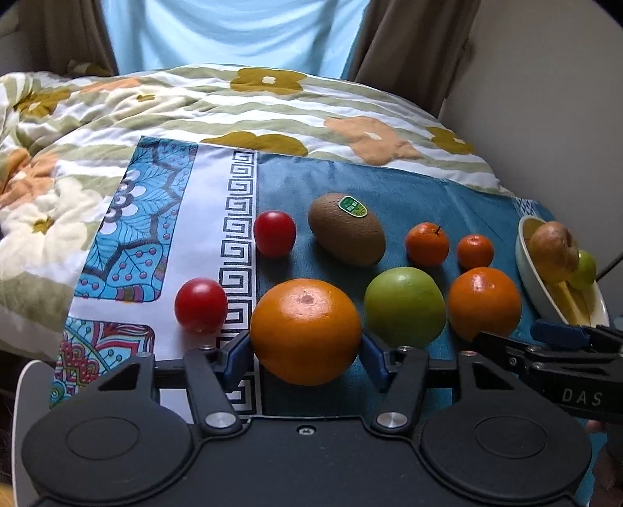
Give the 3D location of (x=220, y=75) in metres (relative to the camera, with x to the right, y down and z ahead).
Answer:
(-0.322, -0.729, 0.878)

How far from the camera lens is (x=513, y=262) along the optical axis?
0.902 feet

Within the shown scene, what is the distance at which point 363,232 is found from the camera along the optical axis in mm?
200

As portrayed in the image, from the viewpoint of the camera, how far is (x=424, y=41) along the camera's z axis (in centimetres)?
100.7

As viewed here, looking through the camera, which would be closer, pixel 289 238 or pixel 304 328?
pixel 304 328

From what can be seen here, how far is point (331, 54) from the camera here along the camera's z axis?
1.203 metres

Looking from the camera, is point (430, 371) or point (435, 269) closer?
point (430, 371)

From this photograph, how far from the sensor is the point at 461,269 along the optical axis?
24.8cm

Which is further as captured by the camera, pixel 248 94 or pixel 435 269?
pixel 248 94

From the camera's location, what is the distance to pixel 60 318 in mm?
305

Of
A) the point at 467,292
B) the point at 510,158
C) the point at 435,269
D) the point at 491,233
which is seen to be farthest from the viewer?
the point at 510,158

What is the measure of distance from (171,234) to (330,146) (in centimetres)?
59.3

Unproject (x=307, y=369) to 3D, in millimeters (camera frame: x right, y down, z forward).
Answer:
(0, 44, 124)

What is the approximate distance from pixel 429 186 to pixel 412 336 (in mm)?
235

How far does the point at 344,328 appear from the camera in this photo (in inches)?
5.02

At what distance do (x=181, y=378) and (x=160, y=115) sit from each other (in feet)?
2.698

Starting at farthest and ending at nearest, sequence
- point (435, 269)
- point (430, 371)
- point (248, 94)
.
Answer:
1. point (248, 94)
2. point (435, 269)
3. point (430, 371)

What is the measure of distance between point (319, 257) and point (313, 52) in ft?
4.803

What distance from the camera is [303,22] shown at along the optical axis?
3.405 ft

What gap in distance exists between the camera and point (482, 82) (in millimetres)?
947

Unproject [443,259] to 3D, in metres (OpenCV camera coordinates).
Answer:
(0.117, -0.009, 0.229)

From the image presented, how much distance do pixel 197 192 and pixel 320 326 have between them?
0.174 meters

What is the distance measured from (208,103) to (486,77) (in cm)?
119.4
